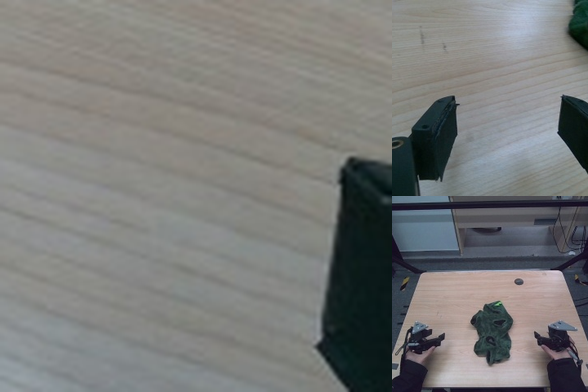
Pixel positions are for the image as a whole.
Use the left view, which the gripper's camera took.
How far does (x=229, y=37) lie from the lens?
0.193 meters

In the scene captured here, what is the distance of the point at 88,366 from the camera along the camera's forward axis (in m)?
0.146

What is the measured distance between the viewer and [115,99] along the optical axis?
178 mm

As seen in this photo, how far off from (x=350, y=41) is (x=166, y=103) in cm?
4.5

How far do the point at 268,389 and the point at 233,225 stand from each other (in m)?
0.032

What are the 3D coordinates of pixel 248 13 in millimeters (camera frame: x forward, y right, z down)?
(197, 11, -41)

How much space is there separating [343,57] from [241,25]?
0.023 m

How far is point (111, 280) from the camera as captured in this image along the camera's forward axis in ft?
0.510

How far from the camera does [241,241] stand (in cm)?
16.5

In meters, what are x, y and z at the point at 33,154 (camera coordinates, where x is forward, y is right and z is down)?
(0.168, -0.032, -0.008)

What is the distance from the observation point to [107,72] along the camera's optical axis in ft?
0.599

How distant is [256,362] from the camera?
0.498 ft

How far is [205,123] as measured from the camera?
17.9cm

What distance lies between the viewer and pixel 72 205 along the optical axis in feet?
0.534

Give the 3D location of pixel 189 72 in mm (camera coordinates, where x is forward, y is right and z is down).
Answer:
(186, -2, -26)
